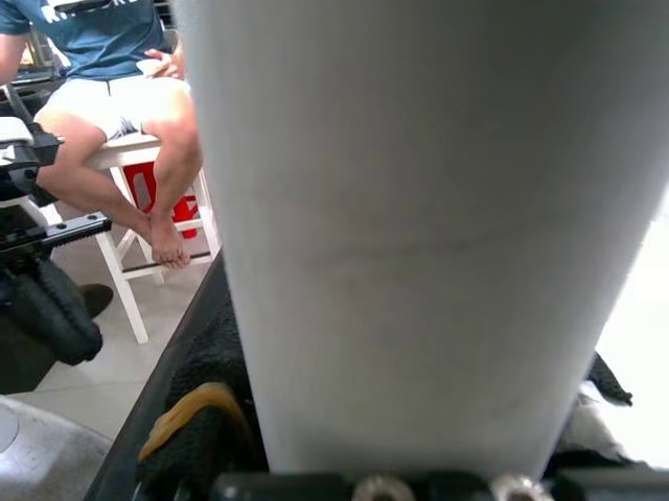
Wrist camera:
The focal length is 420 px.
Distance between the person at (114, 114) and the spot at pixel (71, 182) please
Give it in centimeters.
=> 20.8 cm
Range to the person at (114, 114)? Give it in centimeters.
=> 105.0 cm
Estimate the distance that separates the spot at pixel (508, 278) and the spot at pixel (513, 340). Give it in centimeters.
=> 1.1 cm
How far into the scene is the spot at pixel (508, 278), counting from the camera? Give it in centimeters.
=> 5.4 cm
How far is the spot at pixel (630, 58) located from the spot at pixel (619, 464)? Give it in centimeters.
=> 6.0 cm
